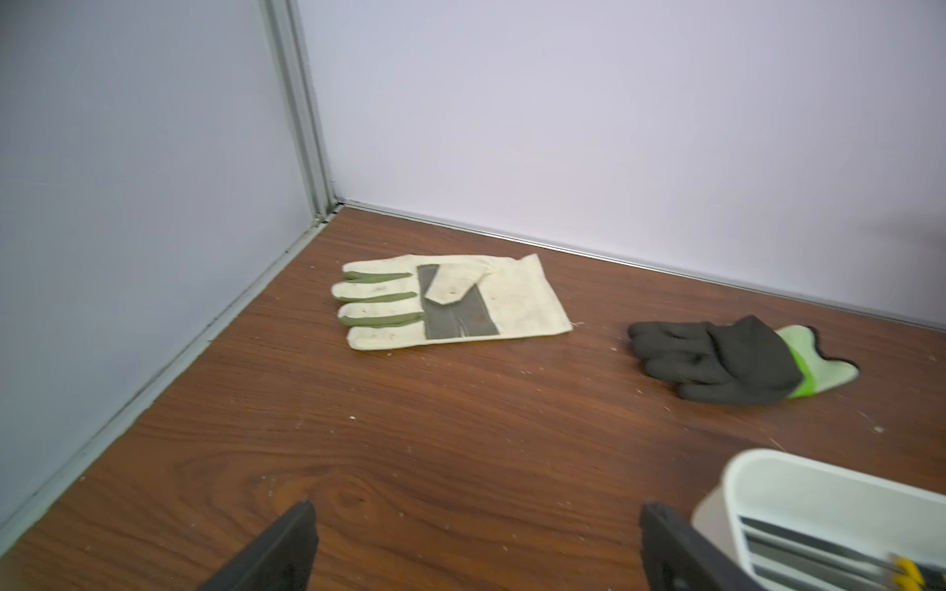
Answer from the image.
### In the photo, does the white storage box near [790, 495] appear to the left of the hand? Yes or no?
no

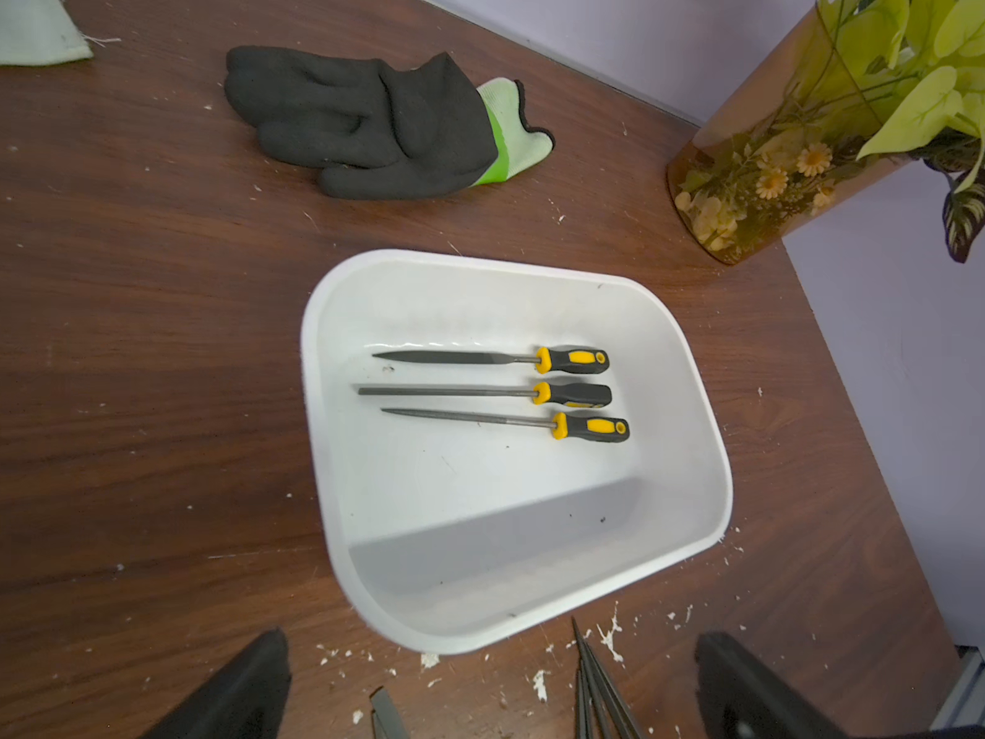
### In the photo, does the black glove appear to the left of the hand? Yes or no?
yes

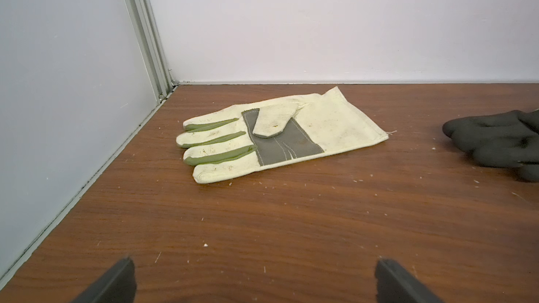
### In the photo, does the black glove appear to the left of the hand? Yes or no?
no

